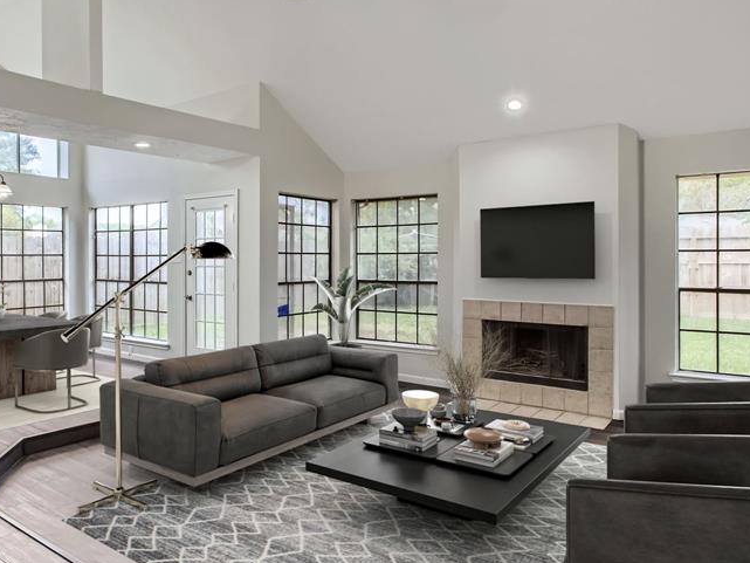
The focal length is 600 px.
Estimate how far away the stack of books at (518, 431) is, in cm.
359.6
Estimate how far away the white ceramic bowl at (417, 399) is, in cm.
373.2
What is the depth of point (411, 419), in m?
3.459
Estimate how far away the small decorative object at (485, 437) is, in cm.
324.4
